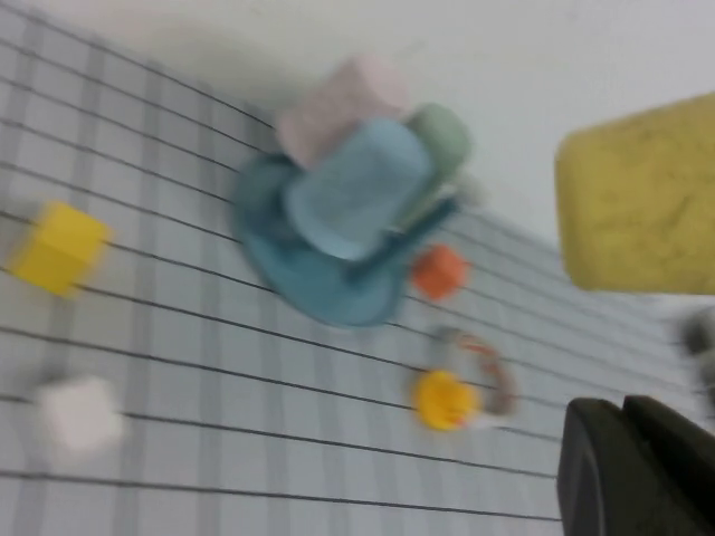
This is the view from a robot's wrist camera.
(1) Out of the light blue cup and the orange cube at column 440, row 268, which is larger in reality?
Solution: the light blue cup
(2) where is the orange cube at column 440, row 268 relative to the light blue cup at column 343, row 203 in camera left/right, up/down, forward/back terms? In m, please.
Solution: right by 0.082 meters, down by 0.041 meters, forward by 0.160 meters
